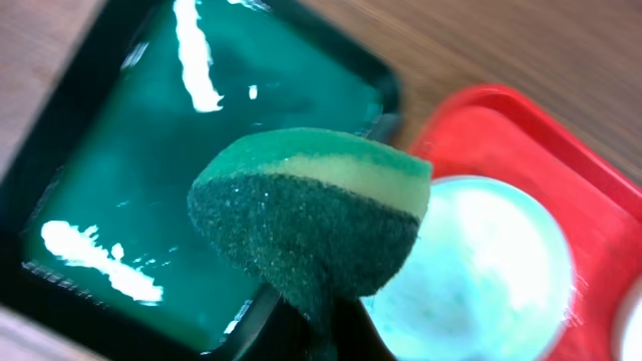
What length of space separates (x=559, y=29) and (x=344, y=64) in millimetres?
176

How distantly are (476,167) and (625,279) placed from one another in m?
0.174

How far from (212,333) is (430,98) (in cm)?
25.8

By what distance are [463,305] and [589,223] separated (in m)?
0.128

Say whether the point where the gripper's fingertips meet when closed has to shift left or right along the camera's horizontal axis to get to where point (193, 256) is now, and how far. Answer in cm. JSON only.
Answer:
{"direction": "left", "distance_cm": 10.0}

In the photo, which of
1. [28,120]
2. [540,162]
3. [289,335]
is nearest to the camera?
[289,335]

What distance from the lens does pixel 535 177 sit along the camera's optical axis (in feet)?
0.874

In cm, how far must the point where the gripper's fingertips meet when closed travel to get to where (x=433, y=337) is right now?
22.7

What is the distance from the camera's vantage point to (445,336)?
27.6 cm

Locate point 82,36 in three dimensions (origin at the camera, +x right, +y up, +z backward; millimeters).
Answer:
(-172, 104, -231)

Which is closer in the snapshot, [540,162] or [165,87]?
[165,87]

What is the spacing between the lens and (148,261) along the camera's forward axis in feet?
0.828

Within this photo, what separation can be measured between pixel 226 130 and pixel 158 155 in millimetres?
54

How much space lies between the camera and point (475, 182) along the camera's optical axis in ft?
0.800

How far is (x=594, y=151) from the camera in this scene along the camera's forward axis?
0.271 meters

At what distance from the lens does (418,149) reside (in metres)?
0.251

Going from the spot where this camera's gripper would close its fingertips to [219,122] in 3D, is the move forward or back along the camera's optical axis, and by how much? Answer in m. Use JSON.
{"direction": "forward", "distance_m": 0.149}

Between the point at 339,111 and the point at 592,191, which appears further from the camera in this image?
the point at 592,191

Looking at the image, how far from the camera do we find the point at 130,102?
9.36 inches

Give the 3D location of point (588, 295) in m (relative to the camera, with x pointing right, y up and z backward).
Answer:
(0.235, -0.101, -0.284)

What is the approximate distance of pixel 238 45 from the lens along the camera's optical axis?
0.238 metres

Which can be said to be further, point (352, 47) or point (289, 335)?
point (352, 47)

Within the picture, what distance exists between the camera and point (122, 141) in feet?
0.789

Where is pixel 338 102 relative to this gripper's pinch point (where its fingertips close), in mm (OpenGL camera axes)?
(14, 94, -154)

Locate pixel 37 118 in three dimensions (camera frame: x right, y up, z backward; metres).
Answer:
(-0.207, 0.046, -0.234)

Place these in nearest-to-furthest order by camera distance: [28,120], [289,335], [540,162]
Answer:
[289,335] < [28,120] < [540,162]

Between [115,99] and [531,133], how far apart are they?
32.1 cm
